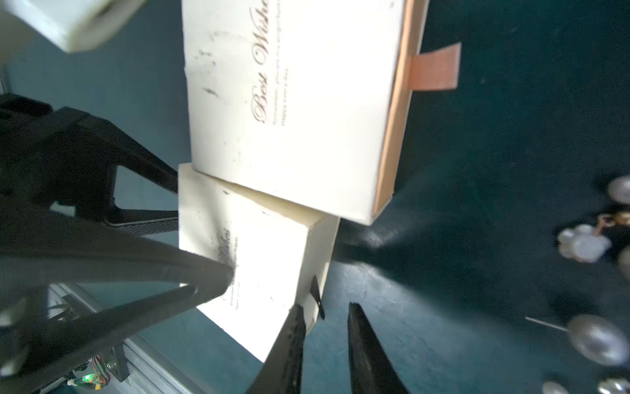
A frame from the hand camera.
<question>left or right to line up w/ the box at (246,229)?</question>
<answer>The box at (246,229)? left.</answer>
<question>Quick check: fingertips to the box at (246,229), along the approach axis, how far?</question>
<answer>It's 1.9 cm.</answer>
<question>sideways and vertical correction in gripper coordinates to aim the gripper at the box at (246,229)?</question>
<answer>Move 3.2 cm to the left and 3.1 cm up.</answer>
